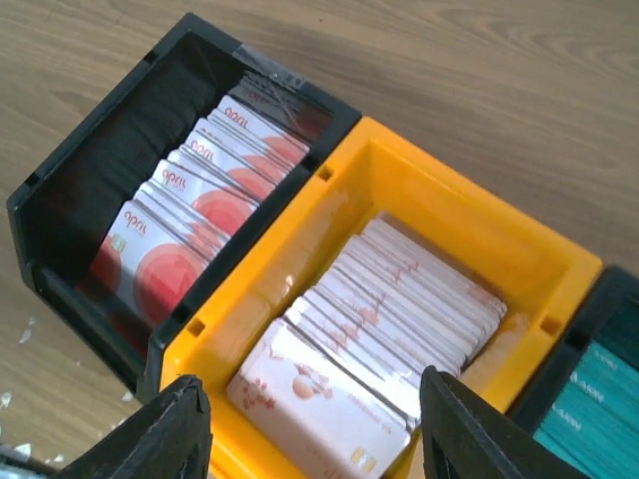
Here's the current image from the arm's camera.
<question>Camera-wise, the surface at <525, 450> or the surface at <257, 367>, which is closer? Tell me briefly.</question>
<answer>That's the surface at <525, 450>.</answer>
<question>Work out how far the surface at <353, 353> is from the camera's viewpoint. Tell me briefly.</question>
<answer>Estimated at 9.1 inches.</answer>
<question>Pick the nearer of the surface at <494, 186> and the surface at <371, 426>. Tell me briefly.</question>
<answer>Closer: the surface at <371, 426></answer>
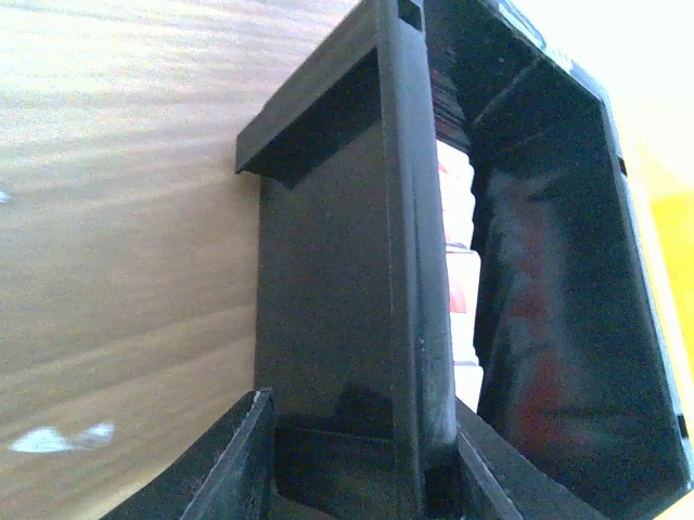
<question>Camera-wise, the surface at <125, 358> or the surface at <311, 39>, which is closer? Tell me briefly.</question>
<answer>That's the surface at <125, 358>.</answer>
<question>Work out how far the surface at <114, 54> is from the camera's viewpoint. Tell me briefly.</question>
<answer>Estimated at 5.0 inches.</answer>
<question>Pick the nearer of the surface at <20, 217> and the surface at <455, 49>. Tell me briefly.</question>
<answer>Closer: the surface at <20, 217></answer>
